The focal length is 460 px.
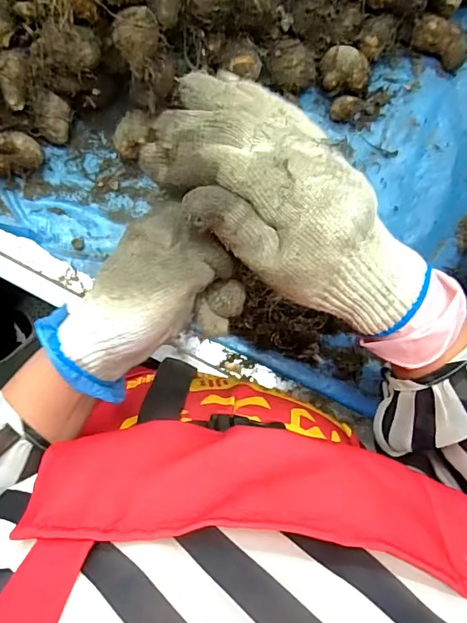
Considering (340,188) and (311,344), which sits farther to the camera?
(311,344)

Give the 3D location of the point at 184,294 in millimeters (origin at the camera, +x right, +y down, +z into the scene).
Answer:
(-30, -10, 275)

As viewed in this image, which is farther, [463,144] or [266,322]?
[463,144]

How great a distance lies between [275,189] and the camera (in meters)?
0.237

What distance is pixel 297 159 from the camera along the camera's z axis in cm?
24.3

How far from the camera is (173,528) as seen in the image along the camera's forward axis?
0.188m

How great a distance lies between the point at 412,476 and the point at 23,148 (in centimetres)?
44.9

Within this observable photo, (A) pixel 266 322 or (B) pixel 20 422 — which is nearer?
(B) pixel 20 422

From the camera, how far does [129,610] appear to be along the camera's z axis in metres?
0.166

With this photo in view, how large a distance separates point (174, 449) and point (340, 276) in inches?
5.04

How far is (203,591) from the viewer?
0.174 meters

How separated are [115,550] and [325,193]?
193mm

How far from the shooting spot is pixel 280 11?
1.646 ft

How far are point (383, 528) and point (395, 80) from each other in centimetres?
49.2

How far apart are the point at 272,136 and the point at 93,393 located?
187 millimetres

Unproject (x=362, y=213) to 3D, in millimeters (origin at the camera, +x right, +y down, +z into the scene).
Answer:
(66, -50, 251)

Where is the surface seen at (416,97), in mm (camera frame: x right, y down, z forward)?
(196, -229, 533)

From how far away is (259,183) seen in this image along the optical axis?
240mm

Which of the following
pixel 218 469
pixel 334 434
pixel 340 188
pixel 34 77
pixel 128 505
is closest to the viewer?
pixel 128 505

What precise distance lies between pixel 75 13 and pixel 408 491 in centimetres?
41.7

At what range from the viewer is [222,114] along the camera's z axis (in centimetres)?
26.2

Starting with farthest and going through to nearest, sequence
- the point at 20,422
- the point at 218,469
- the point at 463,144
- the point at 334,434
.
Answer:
the point at 463,144, the point at 334,434, the point at 20,422, the point at 218,469

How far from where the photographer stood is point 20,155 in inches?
18.21
